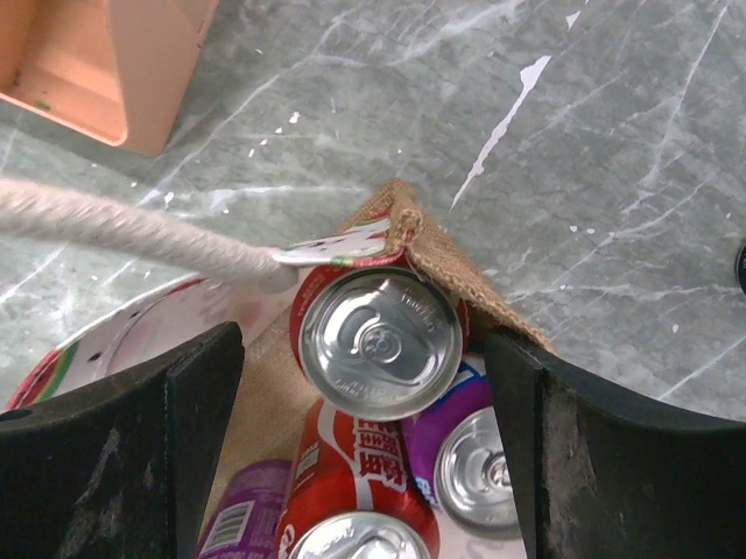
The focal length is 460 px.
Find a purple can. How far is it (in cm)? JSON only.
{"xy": [426, 430], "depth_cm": 16.6}
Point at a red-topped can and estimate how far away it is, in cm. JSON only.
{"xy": [379, 337], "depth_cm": 15.1}
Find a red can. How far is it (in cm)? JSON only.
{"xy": [353, 495], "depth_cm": 16.8}
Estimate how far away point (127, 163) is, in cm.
25.0
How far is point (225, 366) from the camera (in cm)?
13.2
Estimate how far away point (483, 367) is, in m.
0.172
